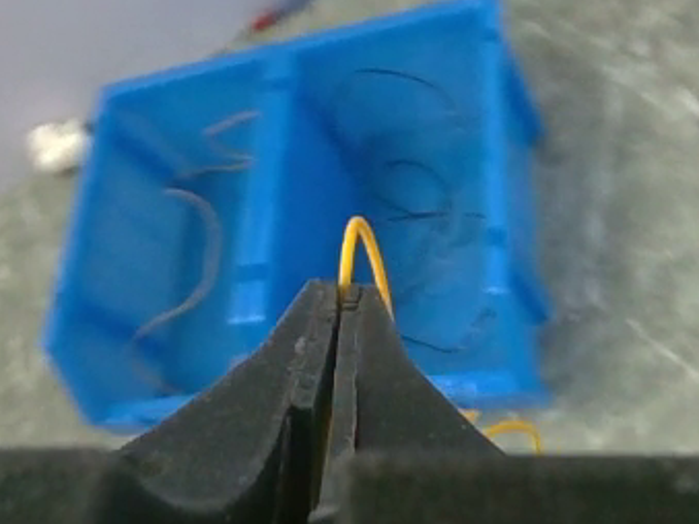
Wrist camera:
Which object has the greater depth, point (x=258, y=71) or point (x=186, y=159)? point (x=186, y=159)
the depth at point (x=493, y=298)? ~46.1 centimeters
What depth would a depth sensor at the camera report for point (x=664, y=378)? ~51.7 centimeters
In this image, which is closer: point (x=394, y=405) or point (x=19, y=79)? point (x=394, y=405)
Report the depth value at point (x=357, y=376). ~10.0 centimeters
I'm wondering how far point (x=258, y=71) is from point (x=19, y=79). ~26.6 centimeters
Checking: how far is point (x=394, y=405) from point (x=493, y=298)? ~37.6 centimeters
